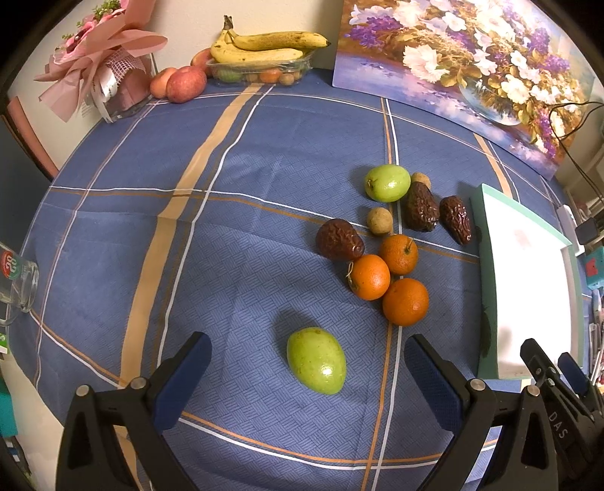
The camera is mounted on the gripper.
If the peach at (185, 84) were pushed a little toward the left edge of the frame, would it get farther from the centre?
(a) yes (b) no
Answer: (a) yes
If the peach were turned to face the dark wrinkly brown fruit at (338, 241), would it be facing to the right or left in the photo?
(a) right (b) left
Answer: (a) right
